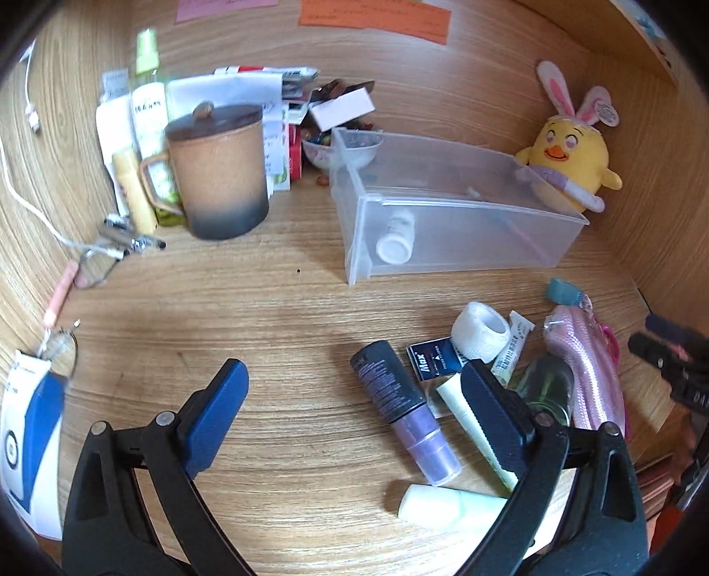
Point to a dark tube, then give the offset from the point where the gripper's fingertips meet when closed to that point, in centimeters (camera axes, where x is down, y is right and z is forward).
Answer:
(401, 408), offset (2.7, 2.4, -0.4)

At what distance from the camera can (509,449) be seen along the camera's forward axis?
0.061 m

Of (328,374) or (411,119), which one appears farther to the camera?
(411,119)

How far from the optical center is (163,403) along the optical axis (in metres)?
0.129

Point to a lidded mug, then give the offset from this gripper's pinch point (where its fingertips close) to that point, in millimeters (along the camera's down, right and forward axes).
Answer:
(220, 170), offset (-127, -106, 53)

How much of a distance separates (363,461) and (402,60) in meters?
0.450

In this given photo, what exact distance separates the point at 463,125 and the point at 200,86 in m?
0.388

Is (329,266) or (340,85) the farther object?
(340,85)

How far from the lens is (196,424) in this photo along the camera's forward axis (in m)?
0.063

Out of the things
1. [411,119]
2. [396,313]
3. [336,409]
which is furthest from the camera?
[411,119]

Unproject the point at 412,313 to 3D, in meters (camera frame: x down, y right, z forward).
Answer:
(0.021, 0.044, 0.200)

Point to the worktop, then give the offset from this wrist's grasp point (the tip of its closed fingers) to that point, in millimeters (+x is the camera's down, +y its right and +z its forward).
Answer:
(275, 318), offset (-12, -55, 55)

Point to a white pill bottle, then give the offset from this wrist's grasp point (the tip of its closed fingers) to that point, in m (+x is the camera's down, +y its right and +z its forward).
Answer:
[395,236], offset (-0.070, 0.030, 0.058)

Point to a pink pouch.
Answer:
[585,368]

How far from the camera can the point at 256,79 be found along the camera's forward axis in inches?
7.13

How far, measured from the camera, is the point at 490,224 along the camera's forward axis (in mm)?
192

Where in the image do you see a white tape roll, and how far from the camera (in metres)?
(481, 329), 0.153 metres

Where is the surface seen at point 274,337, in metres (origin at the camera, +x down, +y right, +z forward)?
(0.034, -0.054, 0.175)

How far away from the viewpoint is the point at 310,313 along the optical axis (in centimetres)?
19.1

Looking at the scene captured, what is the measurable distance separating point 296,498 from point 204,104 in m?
0.279

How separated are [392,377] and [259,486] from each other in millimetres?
96

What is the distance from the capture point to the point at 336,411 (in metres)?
0.145

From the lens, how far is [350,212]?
19.0 centimetres
